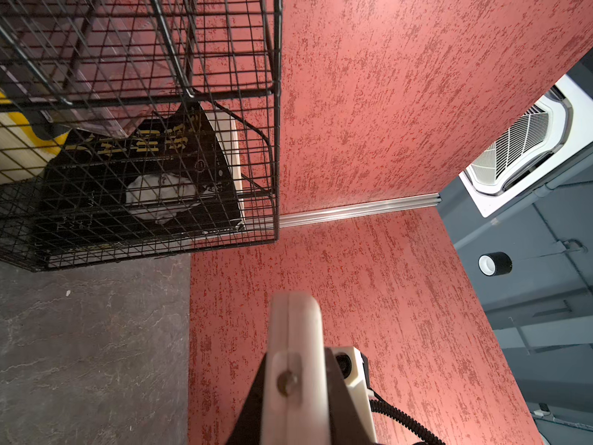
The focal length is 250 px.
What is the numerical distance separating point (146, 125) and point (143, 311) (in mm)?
320

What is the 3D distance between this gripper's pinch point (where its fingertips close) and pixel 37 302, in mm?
307

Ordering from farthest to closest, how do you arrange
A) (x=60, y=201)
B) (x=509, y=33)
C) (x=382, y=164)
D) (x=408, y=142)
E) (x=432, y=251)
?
(x=432, y=251), (x=382, y=164), (x=408, y=142), (x=509, y=33), (x=60, y=201)

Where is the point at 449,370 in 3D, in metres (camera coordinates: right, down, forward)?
(0.458, 0.415, 0.752)

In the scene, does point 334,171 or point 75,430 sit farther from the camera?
point 334,171

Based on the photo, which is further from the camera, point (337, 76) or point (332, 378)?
point (337, 76)

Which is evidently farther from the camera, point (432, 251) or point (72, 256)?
point (432, 251)

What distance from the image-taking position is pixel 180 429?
0.56m

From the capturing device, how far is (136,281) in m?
0.45

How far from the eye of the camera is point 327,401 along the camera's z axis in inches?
2.49

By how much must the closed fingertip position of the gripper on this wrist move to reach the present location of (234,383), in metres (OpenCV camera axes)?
(-0.172, 0.370, 0.607)

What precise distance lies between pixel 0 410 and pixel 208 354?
0.56m

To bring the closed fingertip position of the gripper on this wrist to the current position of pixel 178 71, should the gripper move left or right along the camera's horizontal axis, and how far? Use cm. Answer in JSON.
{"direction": "left", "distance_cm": 5.2}

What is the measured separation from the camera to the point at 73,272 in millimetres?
304

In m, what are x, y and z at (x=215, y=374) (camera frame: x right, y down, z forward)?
(-0.228, 0.400, 0.706)

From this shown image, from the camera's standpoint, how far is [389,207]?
3.142 ft

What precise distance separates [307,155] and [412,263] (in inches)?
21.52

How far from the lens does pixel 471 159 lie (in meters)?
0.80

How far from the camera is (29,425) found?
0.757 ft

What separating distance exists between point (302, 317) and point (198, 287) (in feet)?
2.67

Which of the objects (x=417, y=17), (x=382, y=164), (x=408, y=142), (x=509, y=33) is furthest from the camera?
(x=382, y=164)

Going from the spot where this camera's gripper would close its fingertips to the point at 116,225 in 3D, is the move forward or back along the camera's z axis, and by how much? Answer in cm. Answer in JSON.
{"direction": "forward", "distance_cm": 17.4}

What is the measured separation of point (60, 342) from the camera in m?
0.28

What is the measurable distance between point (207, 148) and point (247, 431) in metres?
0.27

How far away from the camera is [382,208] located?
0.95 metres

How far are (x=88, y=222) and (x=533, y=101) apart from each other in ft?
2.98

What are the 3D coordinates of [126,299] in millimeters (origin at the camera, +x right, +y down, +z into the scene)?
(-279, 117, 410)
